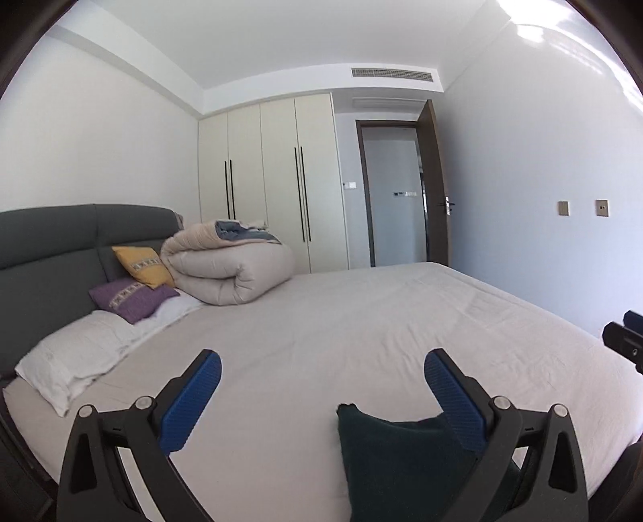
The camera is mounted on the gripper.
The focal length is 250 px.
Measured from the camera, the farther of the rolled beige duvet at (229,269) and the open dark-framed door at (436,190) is the open dark-framed door.
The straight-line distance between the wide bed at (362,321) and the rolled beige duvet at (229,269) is 0.75 meters.
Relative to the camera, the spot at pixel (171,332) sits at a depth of 0.90 meters.
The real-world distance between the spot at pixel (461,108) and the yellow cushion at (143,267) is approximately 2.96 meters.
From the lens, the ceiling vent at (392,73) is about 2.00 meters away.
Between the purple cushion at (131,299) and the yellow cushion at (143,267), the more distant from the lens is the yellow cushion.
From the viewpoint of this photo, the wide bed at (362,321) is 0.88 meters away.
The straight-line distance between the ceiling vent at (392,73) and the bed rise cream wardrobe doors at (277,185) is 1.92 meters.
